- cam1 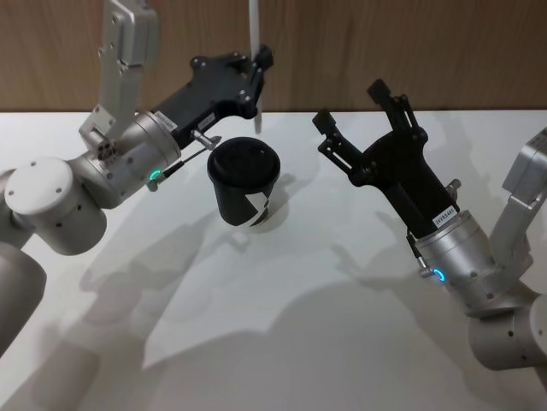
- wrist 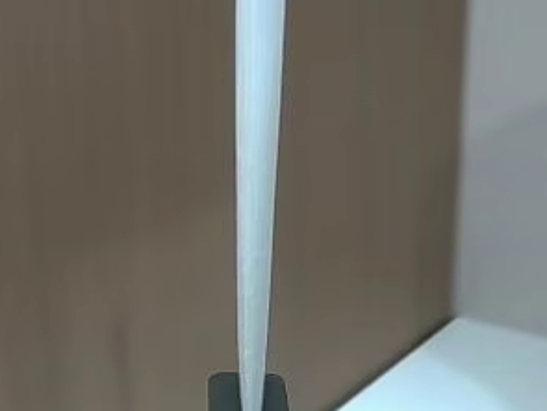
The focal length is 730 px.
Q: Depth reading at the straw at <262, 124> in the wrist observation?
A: It's 5.6 in away.
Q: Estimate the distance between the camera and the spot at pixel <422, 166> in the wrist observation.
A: Maybe 29.1 in.
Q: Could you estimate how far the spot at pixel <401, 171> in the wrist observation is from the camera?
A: Its depth is about 27.6 in.
